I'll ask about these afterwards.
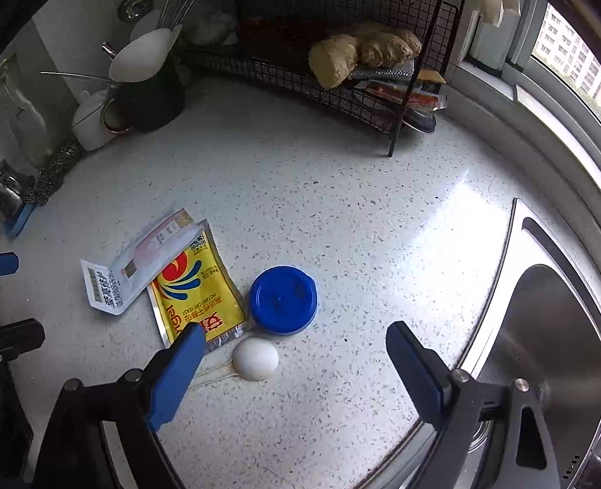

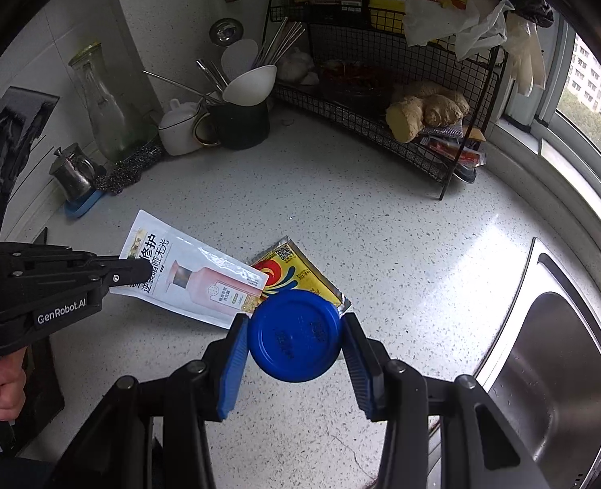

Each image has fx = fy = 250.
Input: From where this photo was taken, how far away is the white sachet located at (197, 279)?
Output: 6.9 inches
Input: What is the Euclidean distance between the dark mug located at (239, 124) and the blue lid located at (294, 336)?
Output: 12.3 inches
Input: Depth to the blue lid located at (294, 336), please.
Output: 3.9 inches
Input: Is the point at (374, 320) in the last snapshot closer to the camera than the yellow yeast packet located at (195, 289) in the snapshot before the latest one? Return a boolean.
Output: False
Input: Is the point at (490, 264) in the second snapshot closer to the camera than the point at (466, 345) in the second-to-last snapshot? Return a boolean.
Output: False
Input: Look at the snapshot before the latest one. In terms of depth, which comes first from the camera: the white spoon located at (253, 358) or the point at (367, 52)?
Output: The white spoon located at (253, 358)
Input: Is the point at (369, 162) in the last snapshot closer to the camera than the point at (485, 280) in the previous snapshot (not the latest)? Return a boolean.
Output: False
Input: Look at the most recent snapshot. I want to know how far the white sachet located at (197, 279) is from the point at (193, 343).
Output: 3.0 inches
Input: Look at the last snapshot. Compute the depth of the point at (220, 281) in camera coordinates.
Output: 7.4 inches
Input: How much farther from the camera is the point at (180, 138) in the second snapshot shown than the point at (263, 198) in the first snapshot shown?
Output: 5.0 inches
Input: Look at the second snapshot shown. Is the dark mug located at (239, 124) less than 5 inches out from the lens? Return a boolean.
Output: False
